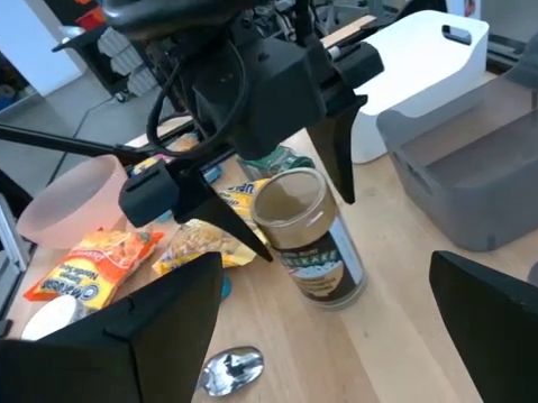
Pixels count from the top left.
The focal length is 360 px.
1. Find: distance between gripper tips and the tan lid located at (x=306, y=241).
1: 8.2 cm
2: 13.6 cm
2
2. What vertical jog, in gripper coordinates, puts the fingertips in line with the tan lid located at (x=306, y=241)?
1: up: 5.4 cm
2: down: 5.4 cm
2
